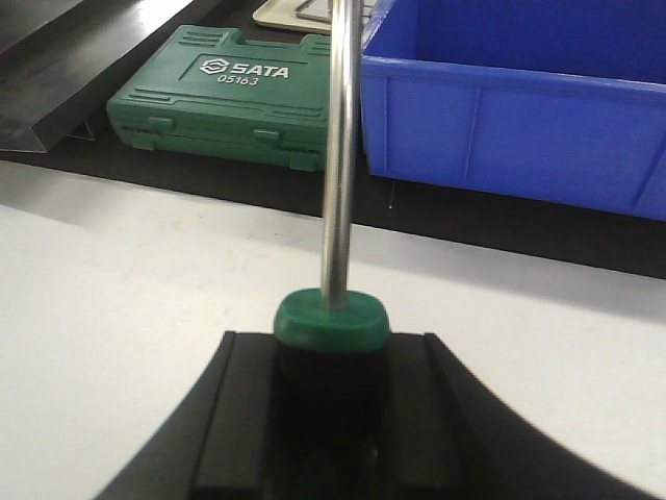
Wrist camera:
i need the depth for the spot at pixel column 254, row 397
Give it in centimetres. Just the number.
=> 8.8
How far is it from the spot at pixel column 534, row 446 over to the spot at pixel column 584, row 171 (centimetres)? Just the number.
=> 57.7
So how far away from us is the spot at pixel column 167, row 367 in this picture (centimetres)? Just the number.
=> 55.3
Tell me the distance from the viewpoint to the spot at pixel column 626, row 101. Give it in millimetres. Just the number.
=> 505
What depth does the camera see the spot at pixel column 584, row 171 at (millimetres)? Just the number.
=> 583
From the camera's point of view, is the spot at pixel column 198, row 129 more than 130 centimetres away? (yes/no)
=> No.
